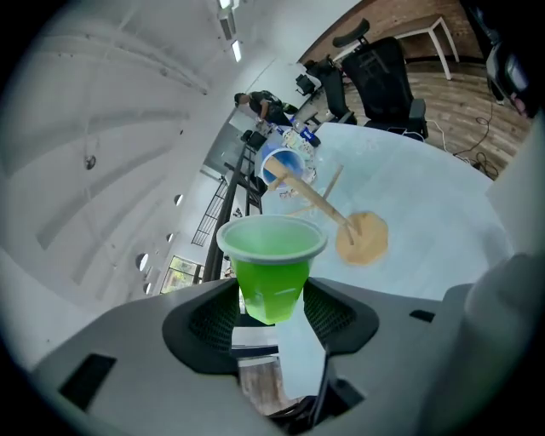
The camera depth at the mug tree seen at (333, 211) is 24 centimetres.
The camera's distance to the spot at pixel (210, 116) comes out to 398 centimetres.
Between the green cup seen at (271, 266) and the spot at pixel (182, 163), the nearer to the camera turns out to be the green cup seen at (271, 266).
